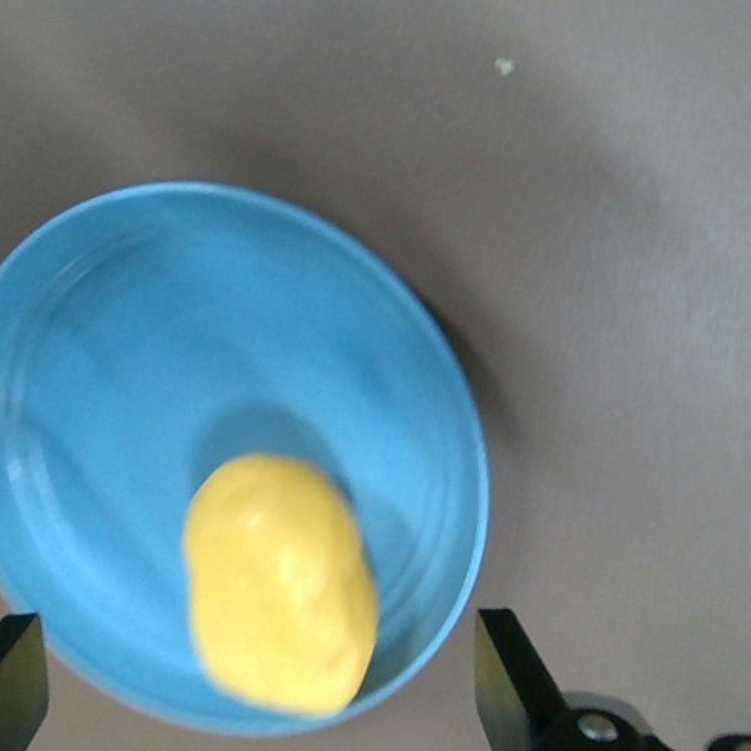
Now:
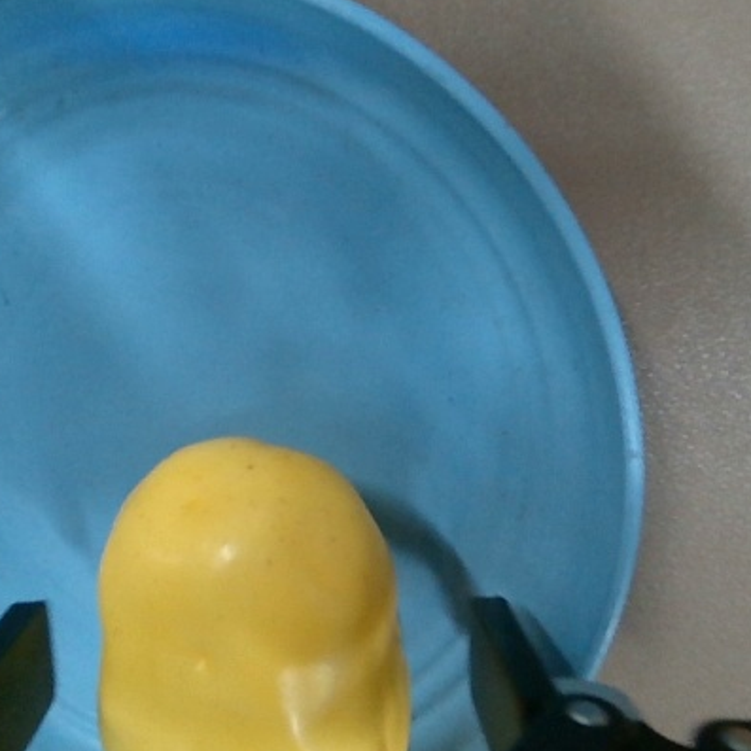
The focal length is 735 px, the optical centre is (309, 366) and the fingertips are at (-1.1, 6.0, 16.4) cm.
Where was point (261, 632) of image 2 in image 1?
[276, 560]
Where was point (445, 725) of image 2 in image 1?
[407, 617]
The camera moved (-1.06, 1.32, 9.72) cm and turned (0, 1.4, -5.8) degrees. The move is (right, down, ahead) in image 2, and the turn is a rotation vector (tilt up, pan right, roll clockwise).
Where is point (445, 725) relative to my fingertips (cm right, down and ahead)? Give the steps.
Match in image 1: (407, 617)
Lens distortion: small
With the camera's turn undone = (407, 617) rotated by (0, -1.4, 5.8) degrees = (363, 624)
Parallax in y = 624 - 725 = -101 px
Pixels from centre = 624 - 366 = 258 px
Depth = (focal length × move down - pixels from centre × move ahead) / parallax = (735 × 1.32 - 258 × 9.72) / (-101) = (970.2 - 2507.76) / (-101) = -1537.56 / (-101) = 15.2 cm
Right of the camera = (x - centre x) × depth / focal length = (445 - 309) × 15.2 / 735 = 2.8 cm
Down from the camera = (y - centre y) × depth / focal length = (725 - 366) × 15.2 / 735 = 7.4 cm
Offset = (right, down, depth) - fingertips = (2.8, 7.4, 15.2) - (-1.1, 6.0, 16.4) = (3.9, 1.4, -1.2) cm
If I closed now, would that point be between the fingertips? maybe
